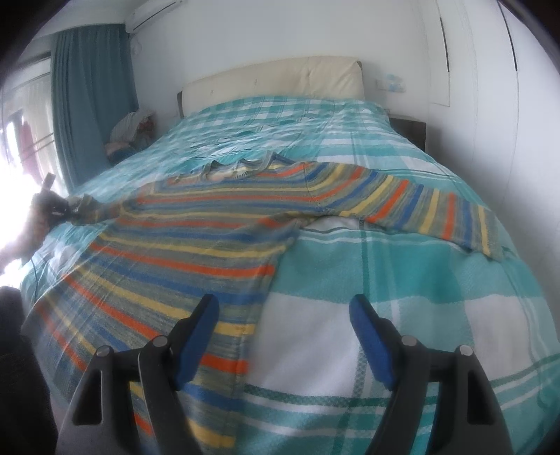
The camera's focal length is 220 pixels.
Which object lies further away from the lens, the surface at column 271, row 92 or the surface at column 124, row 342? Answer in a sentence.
The surface at column 271, row 92 is deeper.
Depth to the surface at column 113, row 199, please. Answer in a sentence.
The depth is 47.4 cm.
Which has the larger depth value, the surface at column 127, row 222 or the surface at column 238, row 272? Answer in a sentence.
The surface at column 127, row 222 is further.
